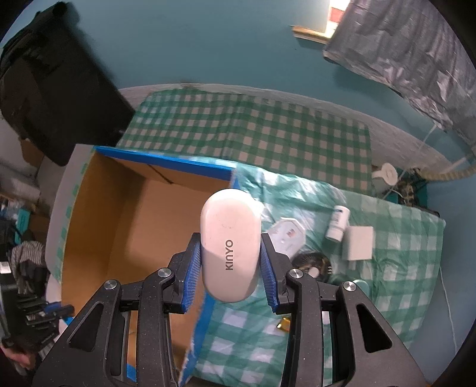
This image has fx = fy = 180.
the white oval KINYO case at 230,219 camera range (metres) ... 0.103
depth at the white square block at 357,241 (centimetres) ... 21.1
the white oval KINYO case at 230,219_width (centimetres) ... 3.4
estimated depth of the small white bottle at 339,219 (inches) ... 8.9
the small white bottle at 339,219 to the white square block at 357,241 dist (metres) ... 0.045
